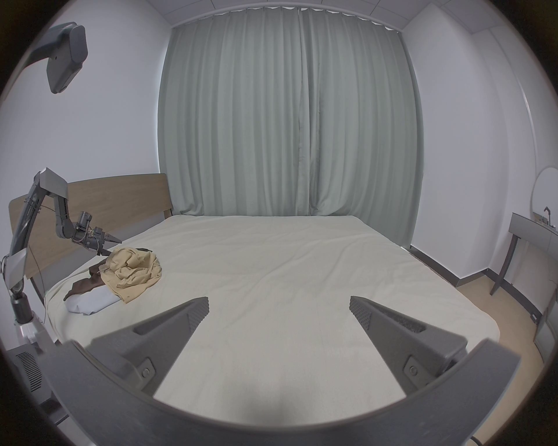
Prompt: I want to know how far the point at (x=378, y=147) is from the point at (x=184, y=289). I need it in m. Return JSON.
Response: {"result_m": 1.808}

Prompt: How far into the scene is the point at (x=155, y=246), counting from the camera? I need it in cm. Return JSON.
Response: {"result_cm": 77.7}

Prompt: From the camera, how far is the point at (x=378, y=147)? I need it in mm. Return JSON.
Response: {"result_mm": 1207}

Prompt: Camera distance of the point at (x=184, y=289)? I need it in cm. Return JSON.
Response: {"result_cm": 47.4}

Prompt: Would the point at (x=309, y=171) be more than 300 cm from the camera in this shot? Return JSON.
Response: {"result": false}

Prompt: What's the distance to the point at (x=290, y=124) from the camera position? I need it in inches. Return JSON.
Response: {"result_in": 48.5}

